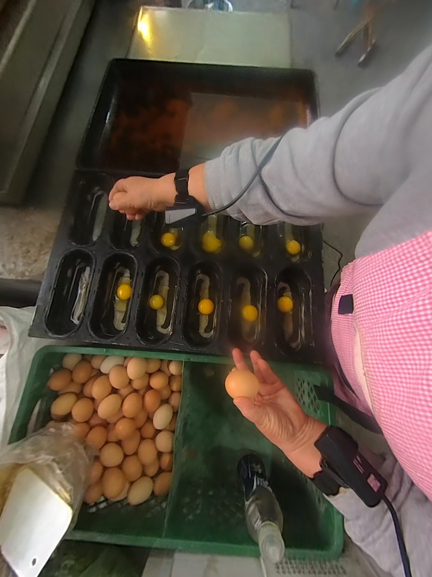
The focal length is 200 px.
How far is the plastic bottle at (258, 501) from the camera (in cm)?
41.2
